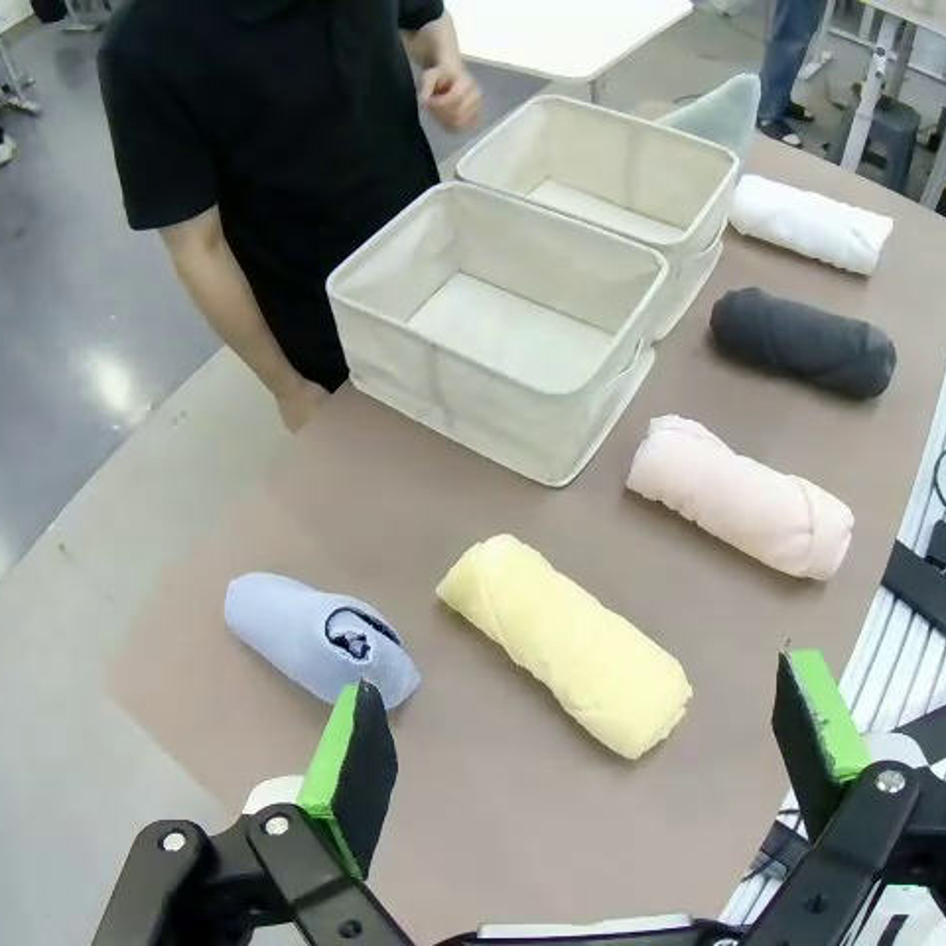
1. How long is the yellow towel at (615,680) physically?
21.8 cm
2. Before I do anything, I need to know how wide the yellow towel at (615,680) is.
7.8 cm
